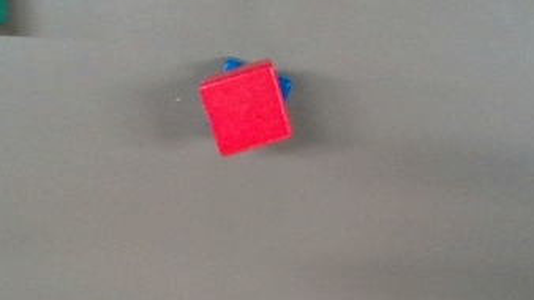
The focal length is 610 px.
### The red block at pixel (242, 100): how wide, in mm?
It's about 49 mm across.

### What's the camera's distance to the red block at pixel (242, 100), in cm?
39.1 cm or so.

